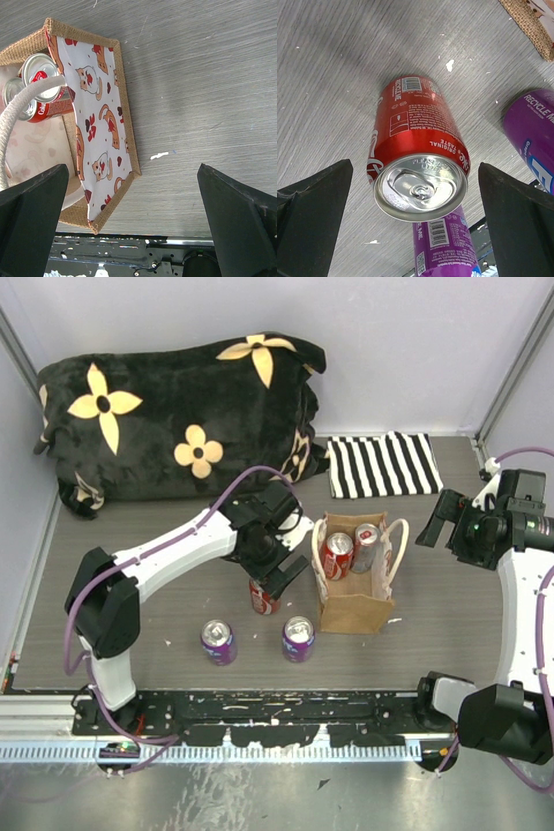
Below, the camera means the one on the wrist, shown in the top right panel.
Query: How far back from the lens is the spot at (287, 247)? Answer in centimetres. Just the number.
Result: 7.7
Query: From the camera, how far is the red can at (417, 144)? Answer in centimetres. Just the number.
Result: 11.8
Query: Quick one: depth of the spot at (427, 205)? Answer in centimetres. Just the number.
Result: 13.6
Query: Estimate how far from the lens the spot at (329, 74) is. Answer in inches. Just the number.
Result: 8.0
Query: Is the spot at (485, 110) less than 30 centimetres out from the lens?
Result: Yes.
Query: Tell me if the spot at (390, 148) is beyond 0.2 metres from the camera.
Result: No.
